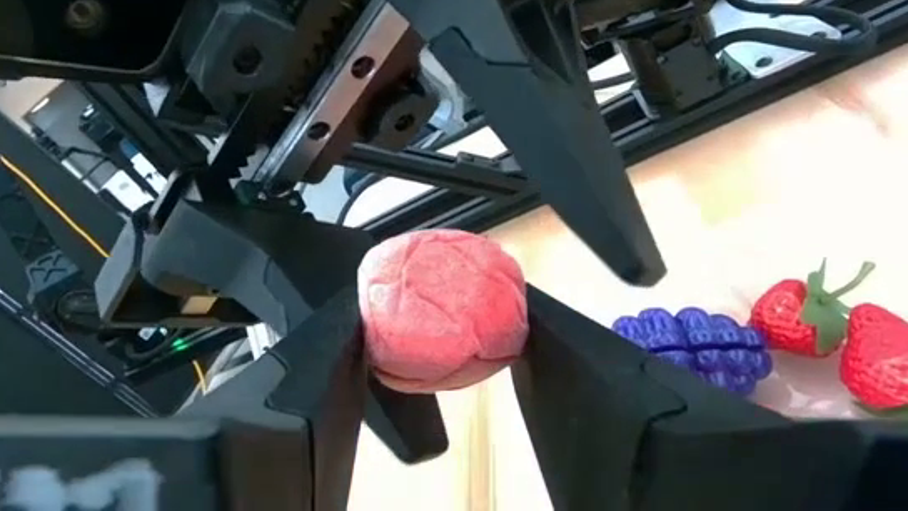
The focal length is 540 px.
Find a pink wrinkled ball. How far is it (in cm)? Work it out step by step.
Location: (443, 311)
Endpoints: (435, 230), (453, 389)
Span in the image = sqrt((453 - 435)^2 + (389 - 230)^2) = 160 px
Physical span: about 2.7 cm
Depth = focal length * physical span / span in the image = 540 * 2.7 / 160 = 9.1 cm
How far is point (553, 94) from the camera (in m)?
0.09
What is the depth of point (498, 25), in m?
0.09
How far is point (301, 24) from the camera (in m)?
0.12
